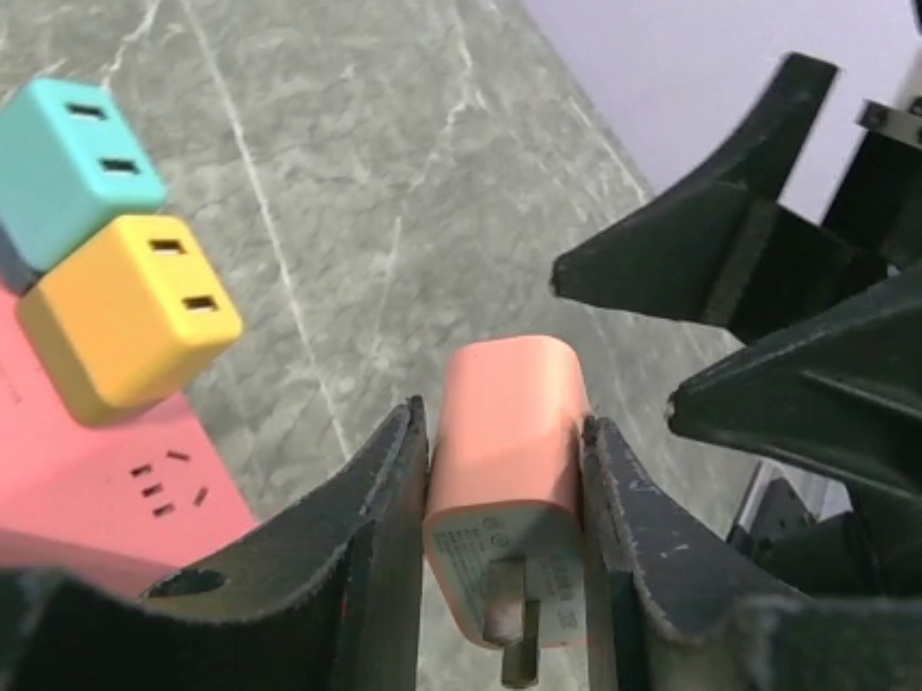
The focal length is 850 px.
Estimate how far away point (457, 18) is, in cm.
61.4
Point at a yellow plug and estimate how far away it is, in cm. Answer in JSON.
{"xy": [132, 315], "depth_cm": 21.0}
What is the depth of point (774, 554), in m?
0.504
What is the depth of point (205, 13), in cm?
40.4
